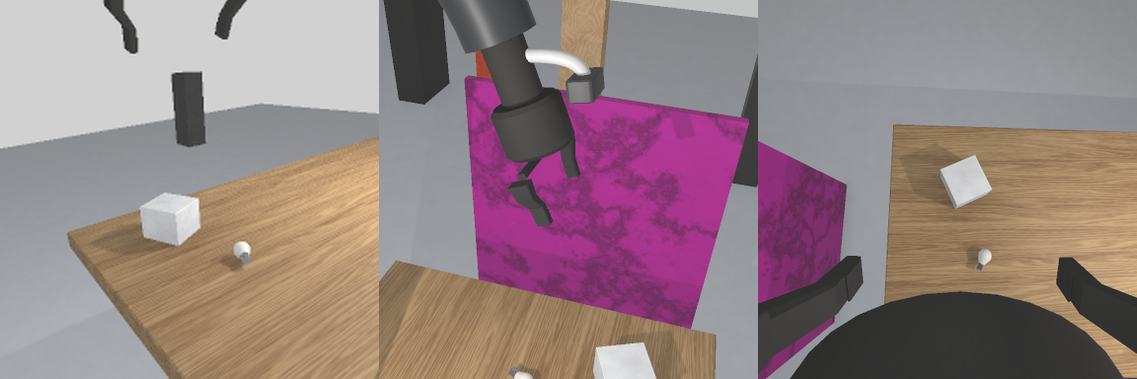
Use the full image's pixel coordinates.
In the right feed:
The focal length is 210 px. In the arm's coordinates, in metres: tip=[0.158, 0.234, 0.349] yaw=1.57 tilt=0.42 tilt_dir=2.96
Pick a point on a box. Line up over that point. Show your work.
Box: pixel (965, 181)
Spot straight below the gripper: (948, 243)
Gap right in the picture ~ 0.024 m
Gap up in the picture ~ 0.105 m
Picture right, in the arm's axes = (cos(yaw), sin(yaw)) = (cos(1.57), sin(1.57)) = (0.001, 1.000)
Picture up, in the arm's axes = (-sin(yaw), cos(yaw)) = (-1.000, 0.001)
Move = gap right * picture right + gap up * picture up = 0.024 * (0.001, 1.000) + 0.105 * (-1.000, 0.001) = (-0.105, 0.024) m
Goal = tip + move = (0.158, 0.234) + (-0.105, 0.024) = (0.053, 0.258) m
Distance to move = sqrt((-0.105)**2 + 0.024**2) = 0.108 m
Lined up to begin with (within 0.02 m)? 0.108 >= 0.02, so no
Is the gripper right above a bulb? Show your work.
Bulb: pixel (983, 258)
Spot straight below the gripper: (948, 243)
Gap right in the picture ~ 0.060 m
Gap up in the picture ~ -0.023 m
Picture right, in the arm's axes = (cos(yaw), sin(yaw)) = (cos(1.57), sin(1.57)) = (0.001, 1.000)
Picture up, in the arm's axes = (-sin(yaw), cos(yaw)) = (-1.000, 0.001)
Move = gap right * picture right + gap up * picture up = 0.060 * (0.001, 1.000) + (-0.023) * (-1.000, 0.001) = (0.023, 0.060) m
Goal = tip + move = (0.158, 0.234) + (0.023, 0.060) = (0.181, 0.294) m
Distance to move = sqrt(0.023**2 + 0.060**2) = 0.064 m
Lined up (within 0.02 m)? 0.064 >= 0.02, so no
